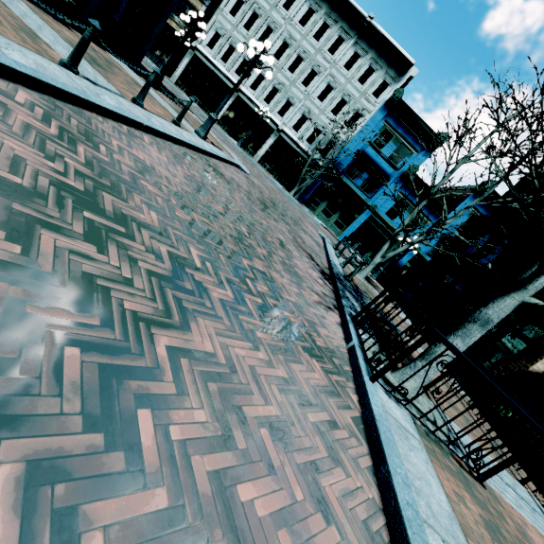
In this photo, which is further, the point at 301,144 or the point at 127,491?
the point at 301,144

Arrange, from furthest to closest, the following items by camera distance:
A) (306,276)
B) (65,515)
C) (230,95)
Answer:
(230,95) → (306,276) → (65,515)

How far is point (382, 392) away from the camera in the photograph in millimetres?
3981

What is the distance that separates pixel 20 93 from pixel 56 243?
8.22 feet

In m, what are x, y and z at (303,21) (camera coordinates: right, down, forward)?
(2.48, -20.16, 24.19)

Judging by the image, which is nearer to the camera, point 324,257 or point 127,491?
point 127,491

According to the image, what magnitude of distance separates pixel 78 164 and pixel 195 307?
74.8 inches

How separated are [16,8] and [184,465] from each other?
8.02 meters

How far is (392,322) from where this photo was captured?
401 inches

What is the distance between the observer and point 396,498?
7.69 ft

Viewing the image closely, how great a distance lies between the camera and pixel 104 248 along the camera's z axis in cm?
224

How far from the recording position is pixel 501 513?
3.93 m

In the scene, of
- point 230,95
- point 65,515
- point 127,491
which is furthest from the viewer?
point 230,95

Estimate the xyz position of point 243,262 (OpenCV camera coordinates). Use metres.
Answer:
(-0.41, -0.14, 4.30)

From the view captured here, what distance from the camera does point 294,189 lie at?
2522cm

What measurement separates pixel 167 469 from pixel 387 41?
3017cm

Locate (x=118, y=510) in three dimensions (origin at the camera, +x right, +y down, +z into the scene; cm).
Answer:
(-58, 90, 113)

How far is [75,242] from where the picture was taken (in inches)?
80.5

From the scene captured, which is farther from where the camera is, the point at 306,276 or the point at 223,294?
the point at 306,276

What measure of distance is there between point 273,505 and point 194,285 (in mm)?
1780

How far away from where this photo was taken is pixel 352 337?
495 cm

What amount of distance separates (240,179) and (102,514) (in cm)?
1081

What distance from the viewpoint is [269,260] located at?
212 inches
